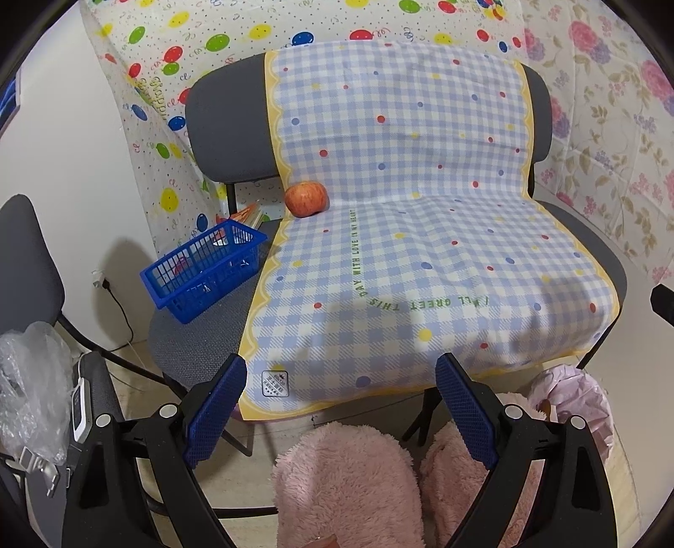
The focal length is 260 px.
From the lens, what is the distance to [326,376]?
0.250m

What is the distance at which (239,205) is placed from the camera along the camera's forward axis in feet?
2.064

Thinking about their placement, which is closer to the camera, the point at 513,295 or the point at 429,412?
the point at 513,295

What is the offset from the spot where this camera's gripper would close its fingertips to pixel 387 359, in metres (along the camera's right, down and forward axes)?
(0.048, 0.038, 0.120)

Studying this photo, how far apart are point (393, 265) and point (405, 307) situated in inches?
2.83

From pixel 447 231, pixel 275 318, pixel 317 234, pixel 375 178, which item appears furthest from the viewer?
pixel 375 178

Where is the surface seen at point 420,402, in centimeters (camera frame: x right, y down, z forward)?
(22.8, 32.2, 65.2)

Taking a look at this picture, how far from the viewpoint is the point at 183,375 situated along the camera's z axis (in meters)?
0.266

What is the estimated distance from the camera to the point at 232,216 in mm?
508

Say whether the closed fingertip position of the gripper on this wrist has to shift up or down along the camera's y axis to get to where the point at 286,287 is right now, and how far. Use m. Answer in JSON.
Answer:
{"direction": "up", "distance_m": 0.034}

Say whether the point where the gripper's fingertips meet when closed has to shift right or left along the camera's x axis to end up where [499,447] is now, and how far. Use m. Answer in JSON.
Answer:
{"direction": "right", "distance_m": 0.046}

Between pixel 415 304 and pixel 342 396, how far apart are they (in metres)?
0.127

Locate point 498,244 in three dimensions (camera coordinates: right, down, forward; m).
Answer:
(0.250, -0.067, 0.349)

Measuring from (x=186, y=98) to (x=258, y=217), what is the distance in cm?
33.0

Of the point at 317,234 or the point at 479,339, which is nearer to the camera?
the point at 479,339

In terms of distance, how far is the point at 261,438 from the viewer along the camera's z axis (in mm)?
620

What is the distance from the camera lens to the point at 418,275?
1.006ft

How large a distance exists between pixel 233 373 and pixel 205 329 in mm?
242

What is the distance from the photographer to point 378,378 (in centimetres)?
25.1

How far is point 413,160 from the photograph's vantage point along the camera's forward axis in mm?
468

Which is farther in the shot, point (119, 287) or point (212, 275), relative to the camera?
point (119, 287)

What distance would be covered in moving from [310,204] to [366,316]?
0.271 m

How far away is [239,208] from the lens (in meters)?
0.636

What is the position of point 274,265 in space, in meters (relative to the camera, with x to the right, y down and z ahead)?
(-0.096, -0.033, 0.382)

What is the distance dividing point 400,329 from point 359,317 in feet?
0.155

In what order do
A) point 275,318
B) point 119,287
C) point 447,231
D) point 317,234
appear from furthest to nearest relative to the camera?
point 119,287, point 317,234, point 447,231, point 275,318

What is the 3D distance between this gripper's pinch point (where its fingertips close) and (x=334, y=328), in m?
0.148
